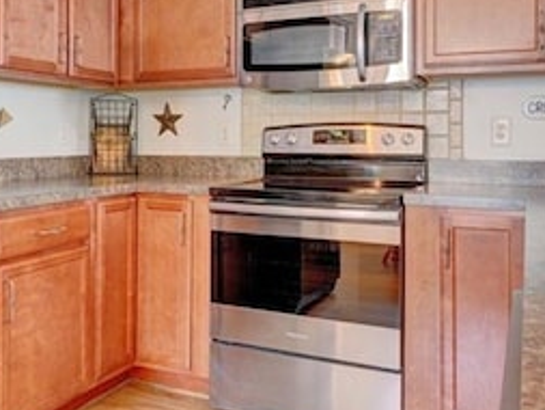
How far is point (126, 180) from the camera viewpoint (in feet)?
9.63

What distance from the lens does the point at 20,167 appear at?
2758mm

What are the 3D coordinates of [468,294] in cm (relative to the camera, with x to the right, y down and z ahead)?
(67, 30, 230)

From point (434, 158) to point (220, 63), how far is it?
1035 millimetres

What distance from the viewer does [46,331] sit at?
2287mm

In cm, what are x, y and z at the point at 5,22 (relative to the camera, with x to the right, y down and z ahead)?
(-103, -70, 224)

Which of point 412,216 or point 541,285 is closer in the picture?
point 541,285

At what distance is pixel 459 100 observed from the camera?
276cm

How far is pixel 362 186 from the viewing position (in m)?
2.64

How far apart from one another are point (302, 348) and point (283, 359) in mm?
94

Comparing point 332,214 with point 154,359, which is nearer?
point 332,214

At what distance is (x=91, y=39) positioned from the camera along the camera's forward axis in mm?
2774

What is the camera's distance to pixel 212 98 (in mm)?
3158

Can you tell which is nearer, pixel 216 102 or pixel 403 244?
pixel 403 244

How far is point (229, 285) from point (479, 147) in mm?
1213

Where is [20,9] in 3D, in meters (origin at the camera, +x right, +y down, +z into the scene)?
(-1.00, -0.77, 2.32)

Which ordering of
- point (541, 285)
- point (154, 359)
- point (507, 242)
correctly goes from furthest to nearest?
point (154, 359), point (507, 242), point (541, 285)

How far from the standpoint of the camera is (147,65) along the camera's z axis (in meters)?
2.94

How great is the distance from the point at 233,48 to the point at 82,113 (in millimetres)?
936

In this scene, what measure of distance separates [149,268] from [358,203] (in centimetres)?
99

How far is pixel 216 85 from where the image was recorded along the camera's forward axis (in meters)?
2.92

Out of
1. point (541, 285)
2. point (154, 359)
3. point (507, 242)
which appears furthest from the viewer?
point (154, 359)

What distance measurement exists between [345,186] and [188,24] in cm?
107
